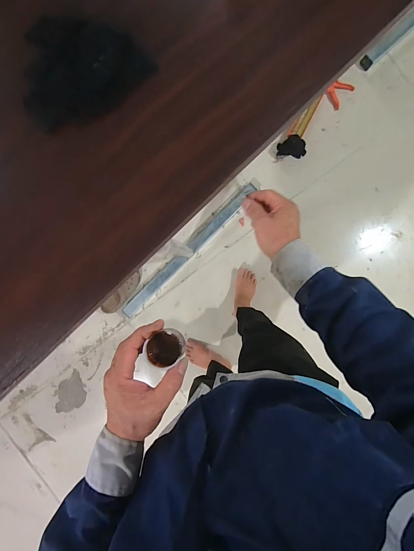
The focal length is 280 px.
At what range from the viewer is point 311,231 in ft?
4.257

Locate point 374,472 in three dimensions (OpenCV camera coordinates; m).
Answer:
(0.110, 0.130, 0.182)

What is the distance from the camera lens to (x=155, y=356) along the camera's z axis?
35.8 cm

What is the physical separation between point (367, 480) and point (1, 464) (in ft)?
5.820

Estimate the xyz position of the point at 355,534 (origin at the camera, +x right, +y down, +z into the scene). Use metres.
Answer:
(0.092, 0.162, 0.173)

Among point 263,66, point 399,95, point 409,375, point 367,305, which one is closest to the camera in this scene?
point 409,375

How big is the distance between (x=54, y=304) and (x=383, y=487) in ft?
1.504

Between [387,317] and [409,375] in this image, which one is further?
[387,317]

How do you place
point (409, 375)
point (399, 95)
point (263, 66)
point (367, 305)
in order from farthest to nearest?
point (399, 95), point (263, 66), point (367, 305), point (409, 375)

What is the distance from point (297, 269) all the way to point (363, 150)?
1.121m

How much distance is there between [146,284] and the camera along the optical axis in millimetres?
1262

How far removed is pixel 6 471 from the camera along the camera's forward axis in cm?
135.7

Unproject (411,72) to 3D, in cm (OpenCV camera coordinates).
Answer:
(92.8, -92.4, 125.7)

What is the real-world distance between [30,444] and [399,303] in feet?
5.942

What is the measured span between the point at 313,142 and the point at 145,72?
1.006 metres

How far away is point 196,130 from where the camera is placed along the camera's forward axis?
0.429 m

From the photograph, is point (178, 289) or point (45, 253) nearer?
point (45, 253)

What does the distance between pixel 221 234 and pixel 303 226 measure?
15.49 inches

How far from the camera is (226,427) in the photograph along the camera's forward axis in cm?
29.6

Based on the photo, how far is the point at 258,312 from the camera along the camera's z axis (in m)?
1.112

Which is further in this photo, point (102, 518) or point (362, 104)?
point (362, 104)

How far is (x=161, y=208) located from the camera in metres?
0.445

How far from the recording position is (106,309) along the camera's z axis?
1.235 meters
